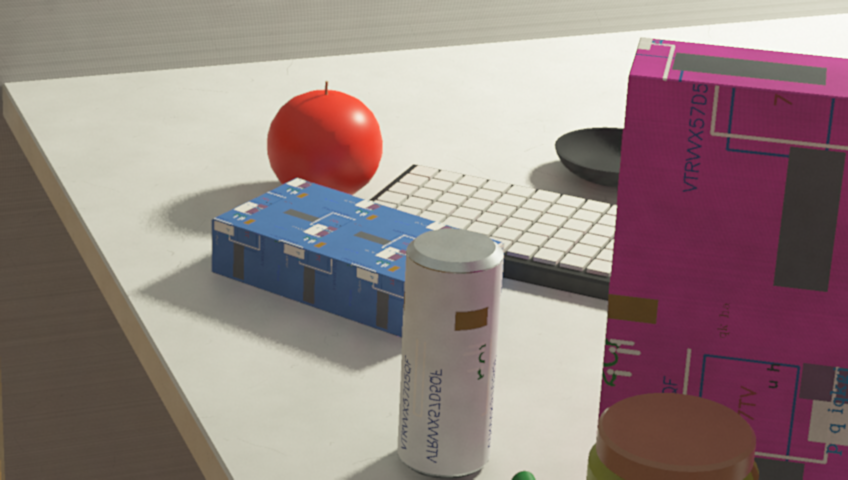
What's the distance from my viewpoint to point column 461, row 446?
approximately 121 centimetres
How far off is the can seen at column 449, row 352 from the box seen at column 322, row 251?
approximately 24 centimetres
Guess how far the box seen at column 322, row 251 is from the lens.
approximately 140 centimetres
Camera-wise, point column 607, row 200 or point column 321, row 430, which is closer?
point column 321, row 430
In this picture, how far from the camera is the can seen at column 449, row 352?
approximately 119 centimetres
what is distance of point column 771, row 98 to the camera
approximately 103 centimetres
